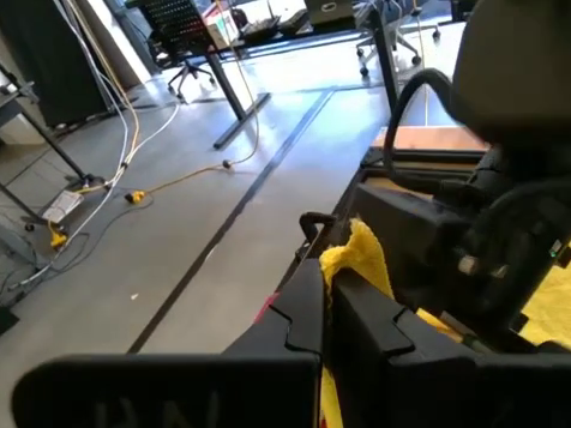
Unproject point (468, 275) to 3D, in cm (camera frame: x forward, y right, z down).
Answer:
(17.6, 8.4, 2.8)

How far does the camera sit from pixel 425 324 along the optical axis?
0.069 metres

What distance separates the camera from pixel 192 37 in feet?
7.662

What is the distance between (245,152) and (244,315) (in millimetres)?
1433

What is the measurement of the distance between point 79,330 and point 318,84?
248.7 cm

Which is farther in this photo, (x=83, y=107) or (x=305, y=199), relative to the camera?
(x=83, y=107)

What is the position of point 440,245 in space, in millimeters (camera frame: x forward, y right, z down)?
(152, 61, 12)

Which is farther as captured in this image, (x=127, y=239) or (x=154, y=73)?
(x=154, y=73)

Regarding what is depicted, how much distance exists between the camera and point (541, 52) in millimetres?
136

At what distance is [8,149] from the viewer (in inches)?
192.82

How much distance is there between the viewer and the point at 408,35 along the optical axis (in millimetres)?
2806

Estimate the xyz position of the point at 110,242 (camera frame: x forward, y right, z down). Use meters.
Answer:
(2.767, -1.247, 0.206)

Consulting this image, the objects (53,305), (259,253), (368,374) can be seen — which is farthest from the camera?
(53,305)

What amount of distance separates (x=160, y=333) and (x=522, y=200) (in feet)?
6.716

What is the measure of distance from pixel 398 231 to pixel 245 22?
2.445 meters

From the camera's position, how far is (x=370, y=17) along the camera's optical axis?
1900mm

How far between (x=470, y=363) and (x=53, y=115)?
17.433 ft

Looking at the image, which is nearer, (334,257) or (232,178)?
(334,257)

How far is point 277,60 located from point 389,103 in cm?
175.7

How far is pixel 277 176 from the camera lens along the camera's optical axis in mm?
2536

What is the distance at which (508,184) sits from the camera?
0.616 ft

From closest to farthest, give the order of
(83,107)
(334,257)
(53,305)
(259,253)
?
(334,257), (259,253), (53,305), (83,107)

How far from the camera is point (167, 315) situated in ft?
6.701
